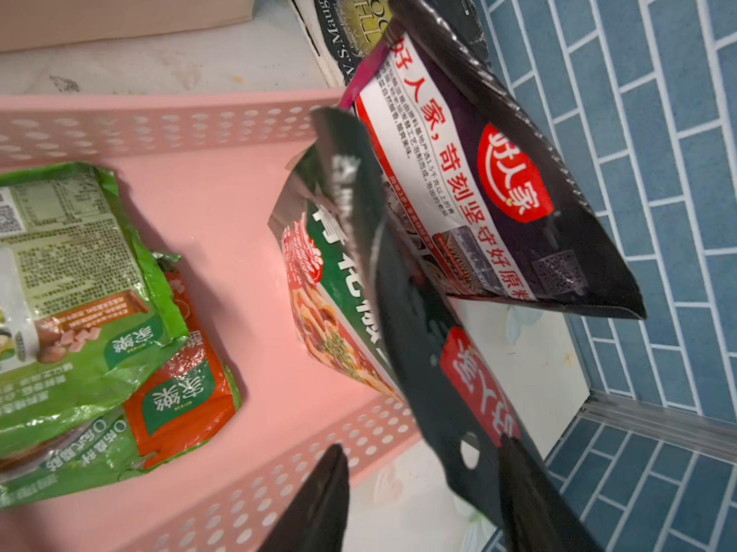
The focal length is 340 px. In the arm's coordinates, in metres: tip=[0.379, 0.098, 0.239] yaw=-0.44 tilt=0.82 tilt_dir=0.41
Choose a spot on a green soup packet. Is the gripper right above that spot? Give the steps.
Green soup packet: at (58, 321)
Going straight down, the gripper lands at: (258, 353)
Gap right in the picture ≈ -0.115 m
Gap up in the picture ≈ 0.029 m
Picture right, in the arm's axes = (cos(yaw), sin(yaw)) = (cos(-0.44), sin(-0.44)) = (0.905, -0.426)
Picture up, in the arm's axes = (-sin(yaw), cos(yaw)) = (0.426, 0.905)
Move = gap right × picture right + gap up × picture up = -0.115 × (0.905, -0.426) + 0.029 × (0.426, 0.905) = (-0.092, 0.075) m
New position = tip + move = (0.379, 0.098) + (-0.092, 0.075) = (0.287, 0.173) m
Length of the move = √((-0.092)² + 0.075²) = 0.119 m
Lined up (within 0.02 m)? 0.119 ≥ 0.02, so no
